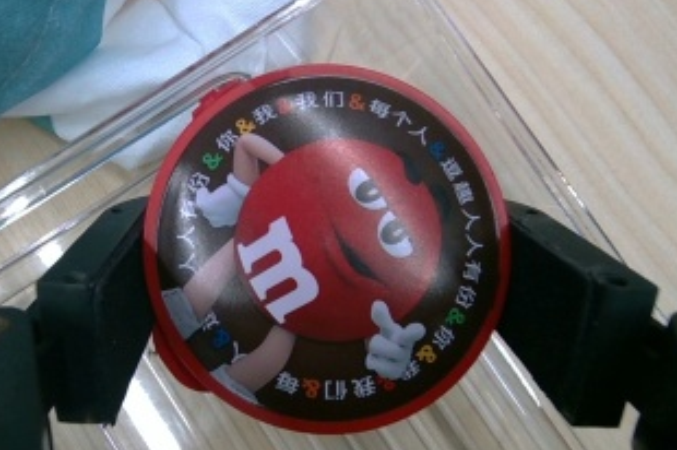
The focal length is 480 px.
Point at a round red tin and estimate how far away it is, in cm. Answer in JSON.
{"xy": [326, 247], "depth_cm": 7.4}
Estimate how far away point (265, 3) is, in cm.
14.5
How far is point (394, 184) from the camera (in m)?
0.07
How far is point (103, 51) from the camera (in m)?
0.14
